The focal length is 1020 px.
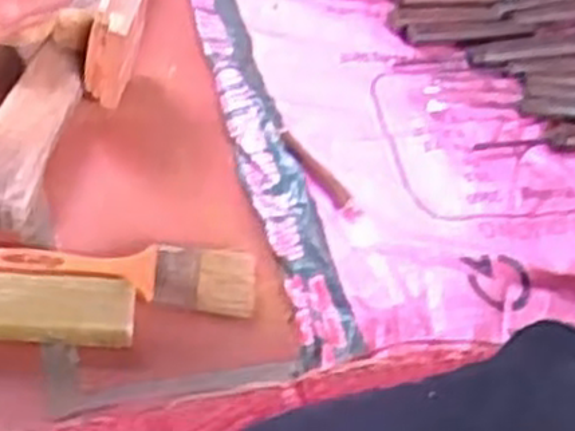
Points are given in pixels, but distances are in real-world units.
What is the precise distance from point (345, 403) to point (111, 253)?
0.657 feet

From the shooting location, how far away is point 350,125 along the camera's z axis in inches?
29.51

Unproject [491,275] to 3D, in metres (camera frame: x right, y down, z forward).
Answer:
(0.130, 0.038, 0.656)

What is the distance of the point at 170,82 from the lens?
770 mm

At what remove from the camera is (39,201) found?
25.53 inches

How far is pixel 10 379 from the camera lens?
0.580 meters

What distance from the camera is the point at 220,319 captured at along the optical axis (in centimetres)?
62.3

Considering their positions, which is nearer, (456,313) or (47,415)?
(47,415)

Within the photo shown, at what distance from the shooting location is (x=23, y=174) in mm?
640

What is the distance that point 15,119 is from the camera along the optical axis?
66.9 centimetres

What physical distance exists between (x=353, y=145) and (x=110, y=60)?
18.1cm

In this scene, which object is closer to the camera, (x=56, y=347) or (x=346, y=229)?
(x=56, y=347)

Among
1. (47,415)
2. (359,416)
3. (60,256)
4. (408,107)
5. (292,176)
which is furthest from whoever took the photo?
(408,107)

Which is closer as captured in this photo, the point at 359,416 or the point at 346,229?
the point at 359,416

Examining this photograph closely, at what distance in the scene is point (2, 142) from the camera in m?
0.655

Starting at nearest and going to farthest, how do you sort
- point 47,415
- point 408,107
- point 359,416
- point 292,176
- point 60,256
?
1. point 359,416
2. point 47,415
3. point 60,256
4. point 292,176
5. point 408,107

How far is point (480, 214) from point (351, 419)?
0.238 m

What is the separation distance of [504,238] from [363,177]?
10.4 cm

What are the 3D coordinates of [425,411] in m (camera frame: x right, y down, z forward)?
(0.069, 0.098, 0.513)

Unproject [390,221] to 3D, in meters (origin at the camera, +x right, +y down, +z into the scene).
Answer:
(0.069, 0.004, 0.686)

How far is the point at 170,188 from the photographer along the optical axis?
0.704 meters

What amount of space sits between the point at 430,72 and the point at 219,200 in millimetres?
218

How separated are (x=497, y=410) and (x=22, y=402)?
0.261m
